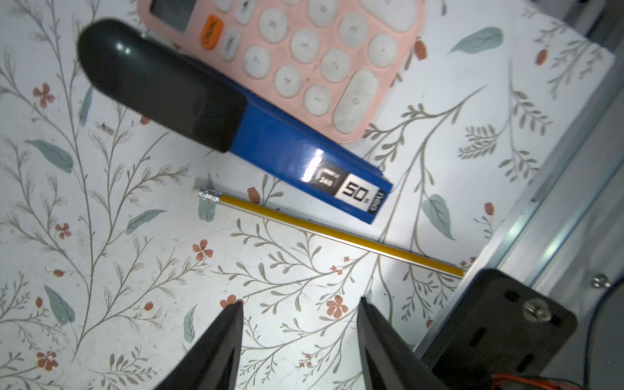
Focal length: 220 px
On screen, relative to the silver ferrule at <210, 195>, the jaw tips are lower.
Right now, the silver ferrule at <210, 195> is 9.3 cm from the gripper tips.
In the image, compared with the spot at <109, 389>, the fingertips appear higher.
